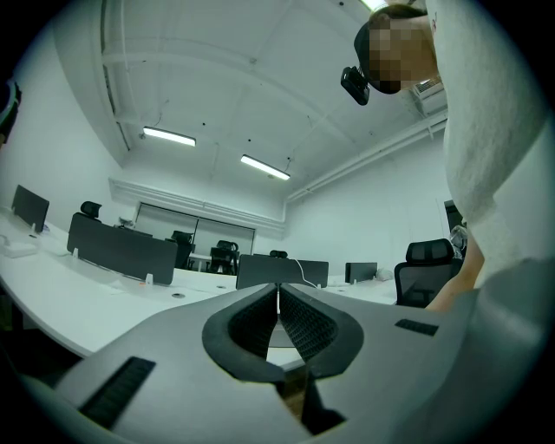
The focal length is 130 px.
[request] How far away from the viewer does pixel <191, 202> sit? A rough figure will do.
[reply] 10 feet.
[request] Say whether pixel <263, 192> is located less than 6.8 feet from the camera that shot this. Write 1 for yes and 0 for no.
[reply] 0
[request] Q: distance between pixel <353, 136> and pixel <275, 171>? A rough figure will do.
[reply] Roughly 6 feet in a straight line.
